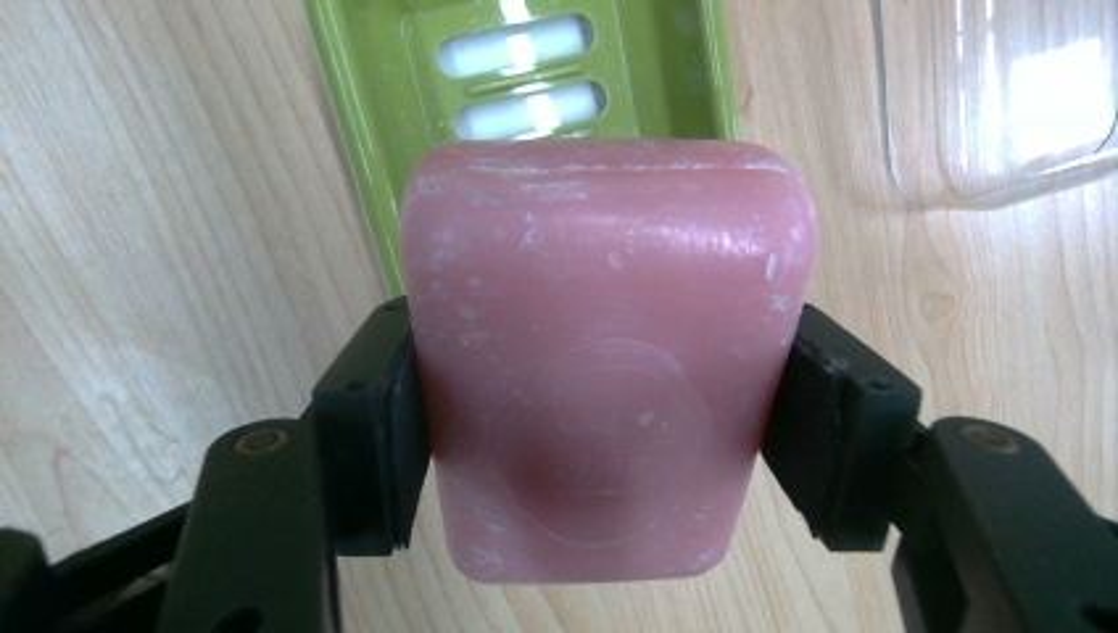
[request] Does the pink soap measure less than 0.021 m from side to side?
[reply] No.
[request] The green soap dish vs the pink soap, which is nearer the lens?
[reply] pink soap
